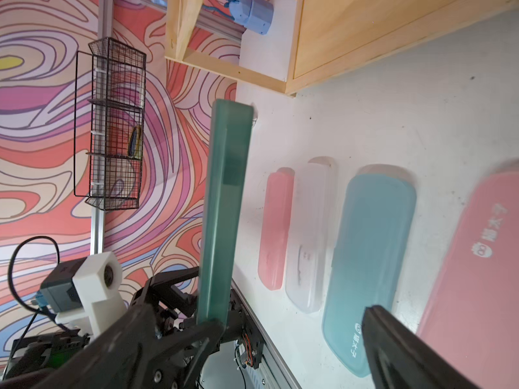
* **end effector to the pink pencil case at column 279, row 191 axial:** 32 cm
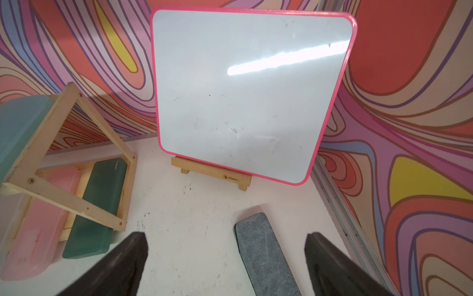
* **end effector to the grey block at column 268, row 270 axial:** 10 cm
